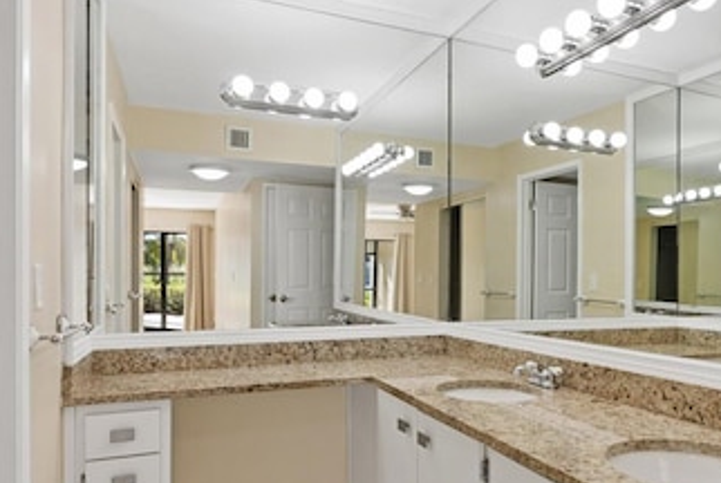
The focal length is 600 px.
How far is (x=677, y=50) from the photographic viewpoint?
175 cm

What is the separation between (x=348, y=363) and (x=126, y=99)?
157cm

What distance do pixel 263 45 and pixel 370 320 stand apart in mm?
1421

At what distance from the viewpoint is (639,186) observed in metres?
1.95

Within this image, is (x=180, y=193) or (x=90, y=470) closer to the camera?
(x=90, y=470)

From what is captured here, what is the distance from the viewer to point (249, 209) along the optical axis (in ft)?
9.98

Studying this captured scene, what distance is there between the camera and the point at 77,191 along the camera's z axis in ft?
7.31

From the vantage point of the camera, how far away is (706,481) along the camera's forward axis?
4.22ft

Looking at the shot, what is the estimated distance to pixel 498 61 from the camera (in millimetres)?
2750

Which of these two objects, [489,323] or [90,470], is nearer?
[90,470]

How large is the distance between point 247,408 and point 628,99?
2.04 metres

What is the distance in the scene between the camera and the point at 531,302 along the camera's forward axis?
97.0 inches

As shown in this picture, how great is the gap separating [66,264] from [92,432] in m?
0.58

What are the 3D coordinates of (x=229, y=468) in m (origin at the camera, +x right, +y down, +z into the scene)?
(-0.56, 1.02, 2.75)

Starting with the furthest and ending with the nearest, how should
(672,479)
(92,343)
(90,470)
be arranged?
(92,343)
(90,470)
(672,479)

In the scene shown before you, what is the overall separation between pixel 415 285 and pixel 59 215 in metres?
1.65

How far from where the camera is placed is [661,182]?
1.84 metres

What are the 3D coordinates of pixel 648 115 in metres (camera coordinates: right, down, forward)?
(0.96, -0.42, 1.91)

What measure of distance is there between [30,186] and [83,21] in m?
1.12

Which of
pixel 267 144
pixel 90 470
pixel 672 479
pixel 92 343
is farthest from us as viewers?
pixel 267 144

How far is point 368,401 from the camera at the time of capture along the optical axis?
8.90 ft

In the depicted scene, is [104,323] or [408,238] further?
[408,238]

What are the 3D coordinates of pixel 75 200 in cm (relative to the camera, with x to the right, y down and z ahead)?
(-91, -13, 217)
